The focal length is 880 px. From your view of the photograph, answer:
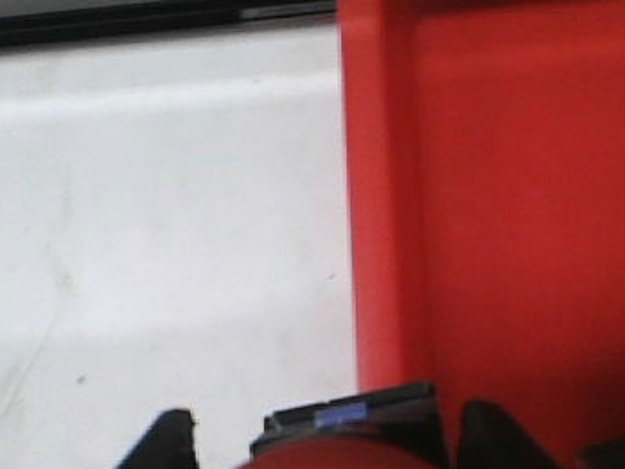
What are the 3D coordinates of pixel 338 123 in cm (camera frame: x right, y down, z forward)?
(0.9, -3.9, 30.6)

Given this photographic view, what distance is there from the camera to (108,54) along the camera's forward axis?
12.64 inches

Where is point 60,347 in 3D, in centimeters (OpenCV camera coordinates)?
(-8.4, 3.8, 29.8)

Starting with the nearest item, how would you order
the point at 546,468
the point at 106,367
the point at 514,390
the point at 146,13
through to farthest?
the point at 546,468
the point at 514,390
the point at 106,367
the point at 146,13

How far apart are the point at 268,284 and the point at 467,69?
100 millimetres

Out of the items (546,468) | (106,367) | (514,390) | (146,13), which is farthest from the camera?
(146,13)

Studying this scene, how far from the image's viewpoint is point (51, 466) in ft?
0.944

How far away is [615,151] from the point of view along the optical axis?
288 mm

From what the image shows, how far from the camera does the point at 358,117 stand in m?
0.273

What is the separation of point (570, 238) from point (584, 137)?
3.5 centimetres

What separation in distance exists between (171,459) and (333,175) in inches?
8.31

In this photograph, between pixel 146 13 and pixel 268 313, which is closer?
pixel 268 313

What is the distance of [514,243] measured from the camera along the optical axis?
28.6cm

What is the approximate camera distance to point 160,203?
1.005 feet

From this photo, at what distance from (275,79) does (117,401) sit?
122mm

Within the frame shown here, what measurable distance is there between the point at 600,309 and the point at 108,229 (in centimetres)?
16.5

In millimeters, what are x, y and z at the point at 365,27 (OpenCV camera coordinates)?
(17, -65, 279)

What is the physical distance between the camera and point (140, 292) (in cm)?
30.0

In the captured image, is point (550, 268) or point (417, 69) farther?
point (417, 69)

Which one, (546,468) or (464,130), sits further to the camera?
(464,130)

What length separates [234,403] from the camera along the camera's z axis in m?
0.288

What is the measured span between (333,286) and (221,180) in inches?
2.12

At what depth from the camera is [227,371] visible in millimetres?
291
